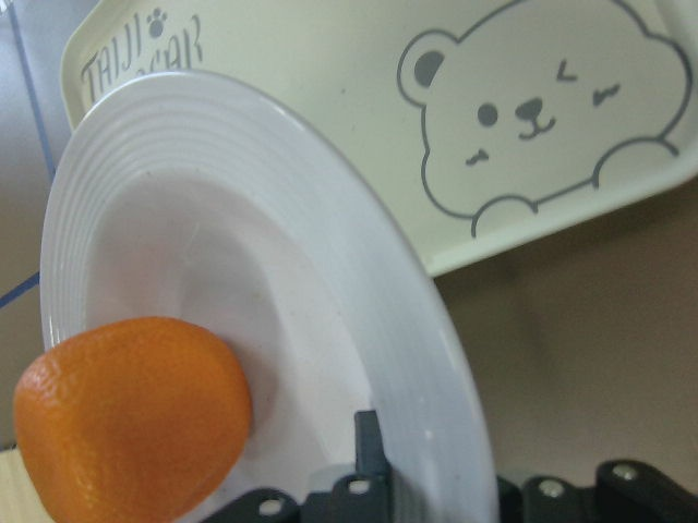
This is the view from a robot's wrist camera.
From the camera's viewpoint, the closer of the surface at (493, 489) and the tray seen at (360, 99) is the surface at (493, 489).
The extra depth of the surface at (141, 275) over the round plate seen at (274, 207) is 6 centimetres.
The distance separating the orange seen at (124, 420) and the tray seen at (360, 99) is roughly 19 centimetres.
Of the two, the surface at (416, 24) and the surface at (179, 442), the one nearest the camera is the surface at (179, 442).
